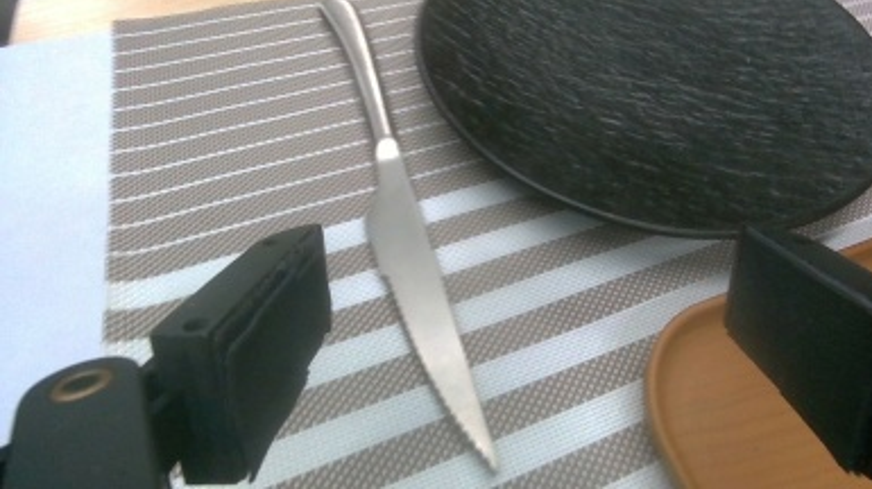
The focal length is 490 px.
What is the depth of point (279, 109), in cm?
21.2
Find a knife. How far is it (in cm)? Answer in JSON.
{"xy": [404, 241], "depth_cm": 17.7}
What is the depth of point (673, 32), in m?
0.230
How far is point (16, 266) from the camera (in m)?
0.167
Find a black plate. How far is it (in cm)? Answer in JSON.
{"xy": [667, 82], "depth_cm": 21.1}
